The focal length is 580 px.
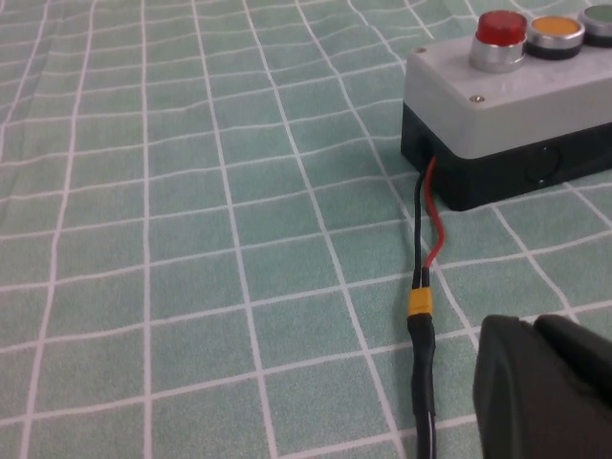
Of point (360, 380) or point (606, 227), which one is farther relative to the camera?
point (606, 227)

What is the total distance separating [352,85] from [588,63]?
17.5 centimetres

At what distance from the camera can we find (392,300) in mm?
281

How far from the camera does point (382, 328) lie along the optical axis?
270 mm

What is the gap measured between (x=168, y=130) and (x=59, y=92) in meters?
0.119

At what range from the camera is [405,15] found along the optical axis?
1.685 ft

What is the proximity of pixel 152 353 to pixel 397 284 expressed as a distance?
122mm

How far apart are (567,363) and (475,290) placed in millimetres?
191

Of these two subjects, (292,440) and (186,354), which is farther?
(186,354)

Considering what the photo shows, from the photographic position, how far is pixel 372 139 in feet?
1.247

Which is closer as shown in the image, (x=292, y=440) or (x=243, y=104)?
(x=292, y=440)

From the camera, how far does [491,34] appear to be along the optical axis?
29.2 cm

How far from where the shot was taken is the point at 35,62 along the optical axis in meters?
0.510

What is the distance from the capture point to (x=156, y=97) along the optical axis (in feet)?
1.465

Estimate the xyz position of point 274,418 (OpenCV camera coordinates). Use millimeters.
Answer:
(-10, 75, 241)

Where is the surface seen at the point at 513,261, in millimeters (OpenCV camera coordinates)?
(107, 12, 292)

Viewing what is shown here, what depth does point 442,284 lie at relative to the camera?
0.938 feet
